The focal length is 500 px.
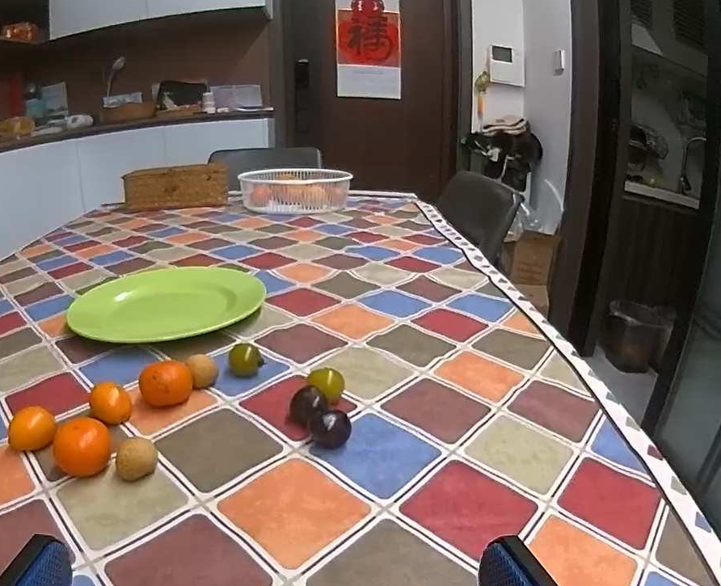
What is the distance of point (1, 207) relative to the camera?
4.568ft

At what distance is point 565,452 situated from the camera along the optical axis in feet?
1.079

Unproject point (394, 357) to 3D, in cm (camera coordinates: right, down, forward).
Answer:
(3.1, 5.8, 44.8)

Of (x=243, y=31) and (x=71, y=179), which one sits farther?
(x=243, y=31)

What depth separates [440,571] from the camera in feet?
0.736

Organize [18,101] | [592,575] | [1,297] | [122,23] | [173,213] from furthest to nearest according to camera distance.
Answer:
[18,101] → [122,23] → [173,213] → [1,297] → [592,575]

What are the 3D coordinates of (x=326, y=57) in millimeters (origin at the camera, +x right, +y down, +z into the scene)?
(-128, -1253, 2434)

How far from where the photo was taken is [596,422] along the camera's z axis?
0.365 meters

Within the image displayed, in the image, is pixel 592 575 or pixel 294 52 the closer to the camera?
pixel 592 575

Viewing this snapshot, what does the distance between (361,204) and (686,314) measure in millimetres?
1037

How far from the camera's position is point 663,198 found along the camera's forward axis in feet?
6.549

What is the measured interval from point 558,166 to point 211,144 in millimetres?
1518

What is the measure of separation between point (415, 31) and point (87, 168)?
5.867 feet

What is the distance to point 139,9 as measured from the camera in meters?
1.820

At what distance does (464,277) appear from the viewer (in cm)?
69.1

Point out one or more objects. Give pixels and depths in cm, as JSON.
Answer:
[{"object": "empty green plate", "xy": [166, 304], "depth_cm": 53.7}, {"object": "tan round fruit", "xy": [136, 457], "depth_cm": 26.4}]

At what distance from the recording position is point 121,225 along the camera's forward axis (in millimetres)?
993

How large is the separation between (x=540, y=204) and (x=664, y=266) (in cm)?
68.0
